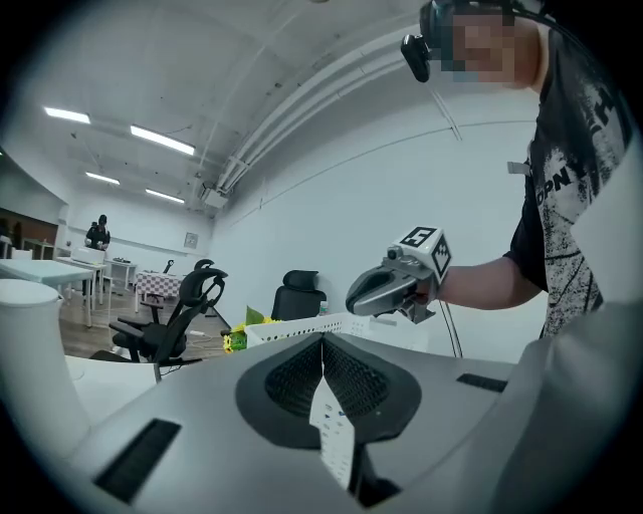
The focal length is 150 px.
I'd like to know which is nearer the camera: the point at <216, 132> or the point at <319, 159>.
The point at <319, 159>.
Which one is deeper in the image, the point at <361, 289> or the point at <333, 259>?
The point at <333, 259>.
Depth check: which is nearer the camera, the point at <185, 296> or the point at <390, 274>?
The point at <390, 274>.
